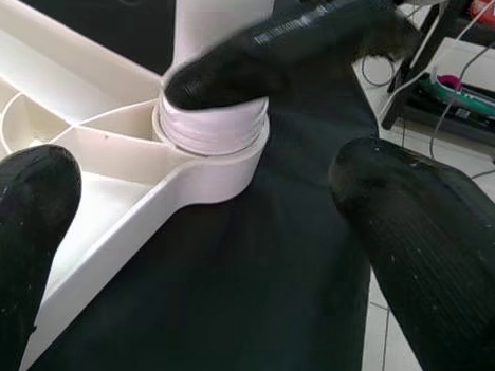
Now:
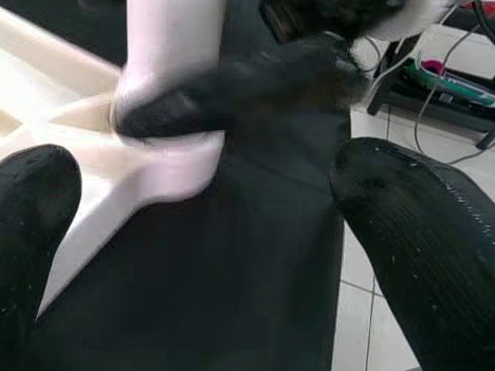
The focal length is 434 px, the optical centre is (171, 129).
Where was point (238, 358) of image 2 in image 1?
out of view
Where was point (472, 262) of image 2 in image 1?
on the gripper
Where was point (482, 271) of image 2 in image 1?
on the gripper
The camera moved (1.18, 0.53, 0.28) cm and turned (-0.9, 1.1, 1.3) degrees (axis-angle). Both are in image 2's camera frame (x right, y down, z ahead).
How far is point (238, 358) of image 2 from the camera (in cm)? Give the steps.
In image 1: out of view, so can't triangulate
Estimated depth: about 15.8 cm
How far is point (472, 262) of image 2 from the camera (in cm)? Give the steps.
In image 1: it moves with the camera, so can't triangulate
Estimated depth: about 6.1 cm
